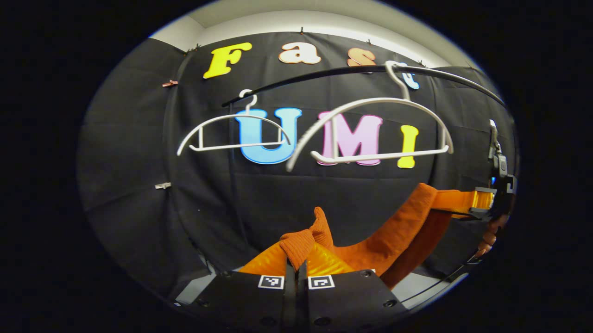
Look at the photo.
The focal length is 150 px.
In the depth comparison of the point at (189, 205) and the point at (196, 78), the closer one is the point at (196, 78).
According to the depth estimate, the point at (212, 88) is 62.5 cm from the camera.
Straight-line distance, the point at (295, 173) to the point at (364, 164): 35.6 cm.
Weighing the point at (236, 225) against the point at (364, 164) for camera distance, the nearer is the point at (364, 164).
